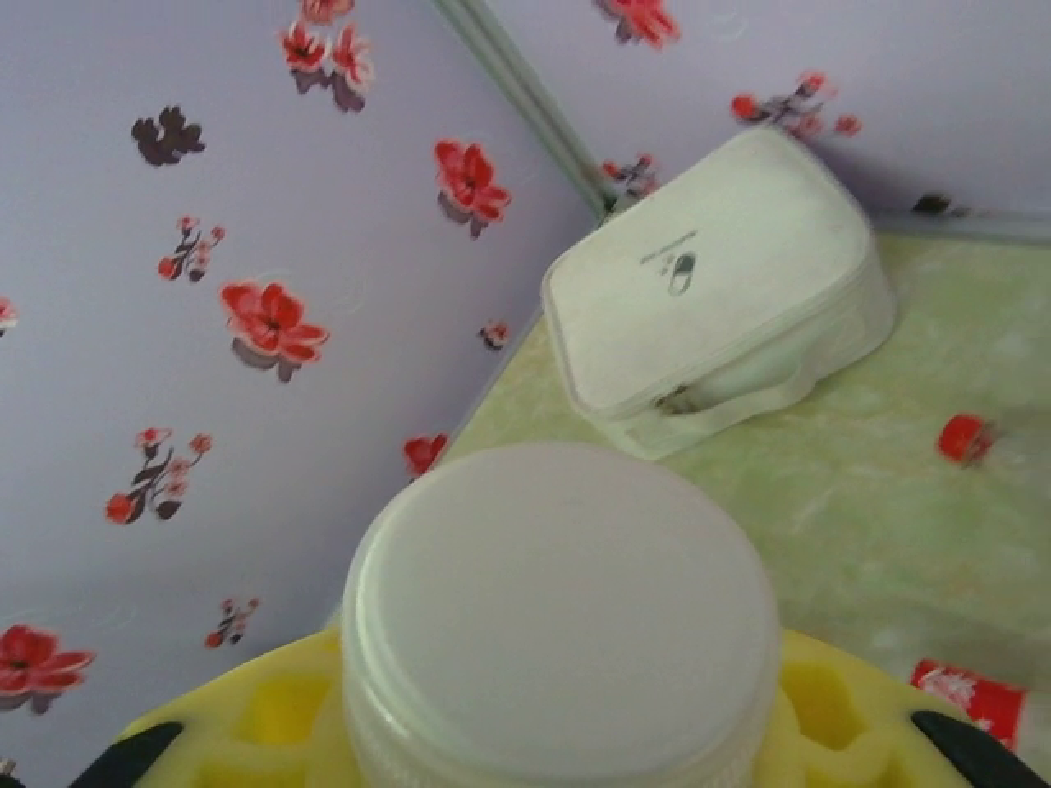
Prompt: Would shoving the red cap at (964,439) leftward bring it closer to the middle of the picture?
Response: Yes

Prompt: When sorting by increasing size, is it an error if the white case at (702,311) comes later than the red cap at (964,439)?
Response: No

